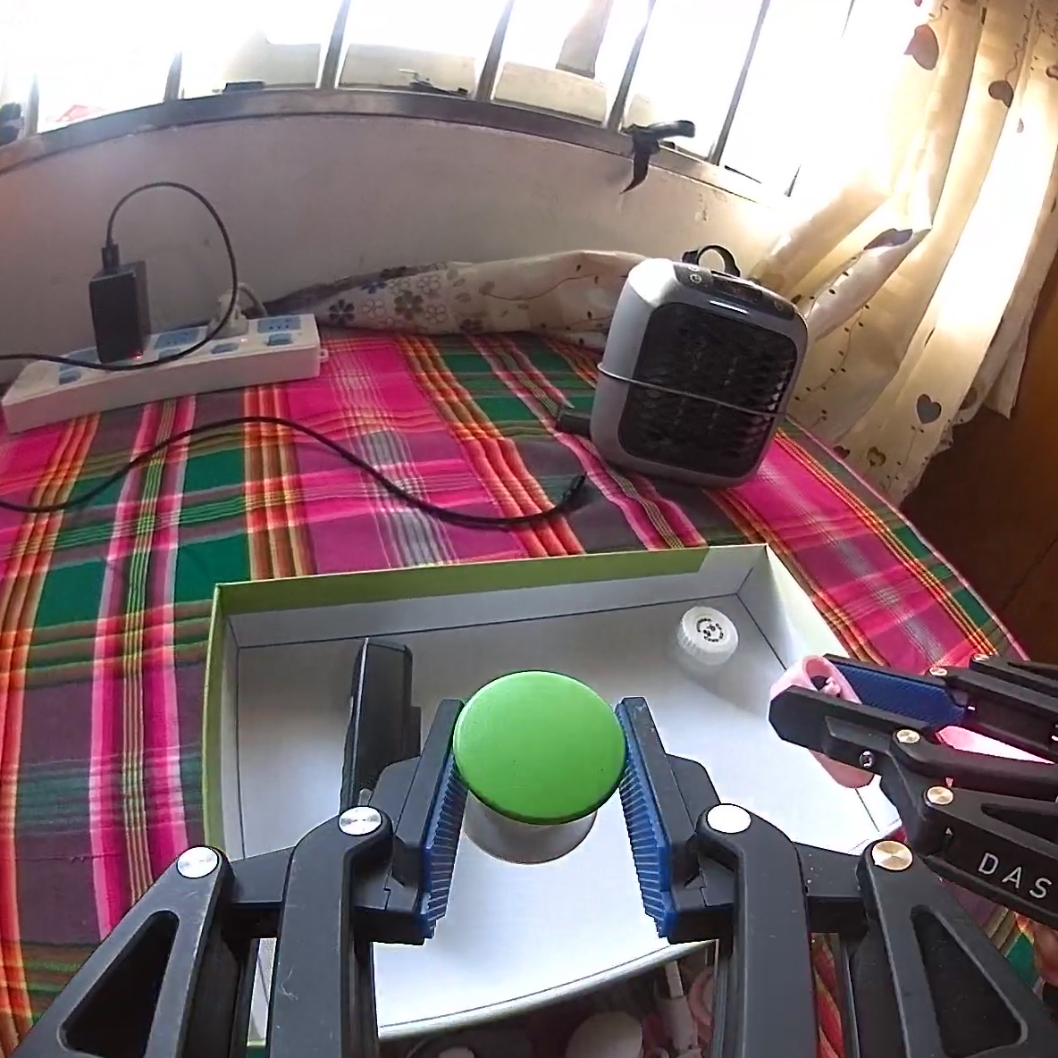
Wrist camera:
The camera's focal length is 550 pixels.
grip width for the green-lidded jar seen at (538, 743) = 3 centimeters
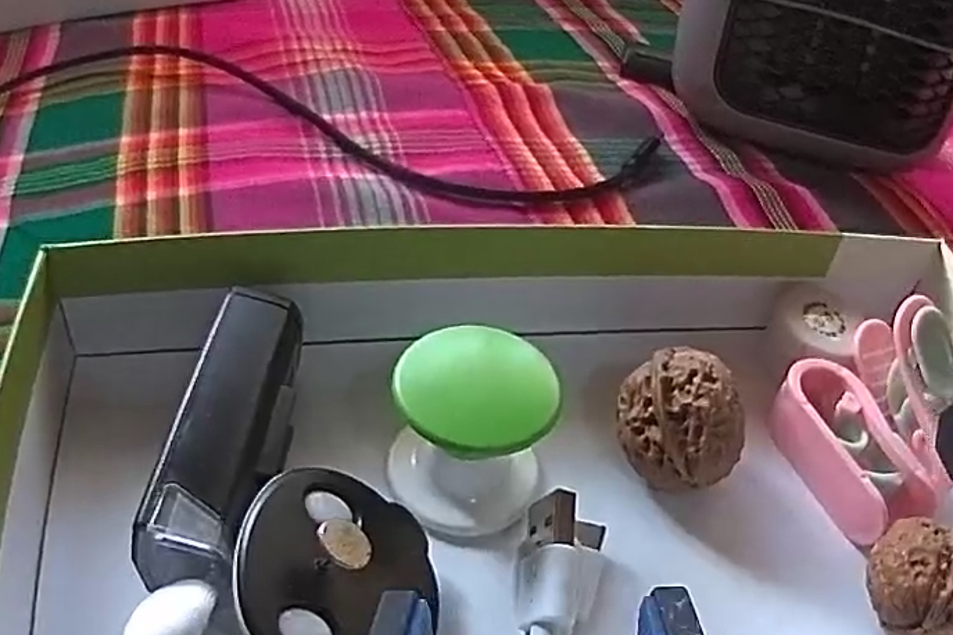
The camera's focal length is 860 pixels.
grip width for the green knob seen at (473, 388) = 3 centimeters
